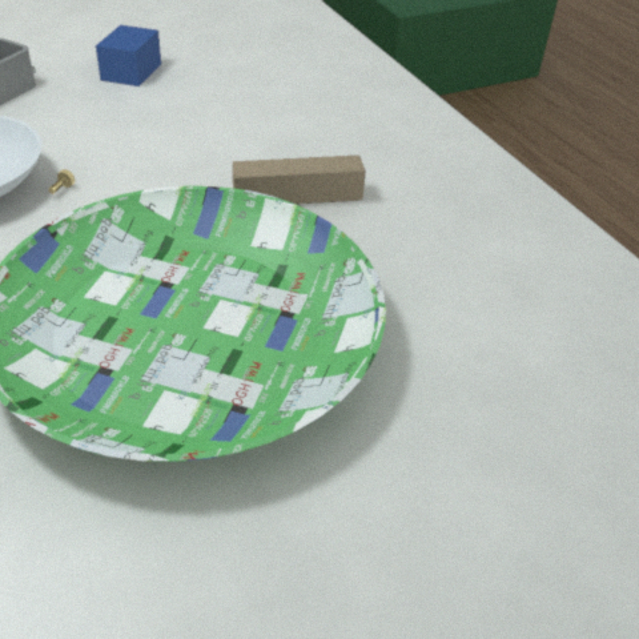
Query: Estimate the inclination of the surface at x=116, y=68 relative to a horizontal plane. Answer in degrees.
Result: 90
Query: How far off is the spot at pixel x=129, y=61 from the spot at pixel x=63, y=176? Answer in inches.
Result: 7.3
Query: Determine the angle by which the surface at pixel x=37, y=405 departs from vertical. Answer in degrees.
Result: 56
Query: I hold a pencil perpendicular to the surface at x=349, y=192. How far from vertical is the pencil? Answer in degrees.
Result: 90
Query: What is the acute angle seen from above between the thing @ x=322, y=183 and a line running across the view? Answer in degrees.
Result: 9
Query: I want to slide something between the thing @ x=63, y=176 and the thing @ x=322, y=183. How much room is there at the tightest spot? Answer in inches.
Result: 5.0
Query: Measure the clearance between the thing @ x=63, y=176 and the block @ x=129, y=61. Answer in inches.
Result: 7.0
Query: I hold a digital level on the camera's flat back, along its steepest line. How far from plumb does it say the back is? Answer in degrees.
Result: 42
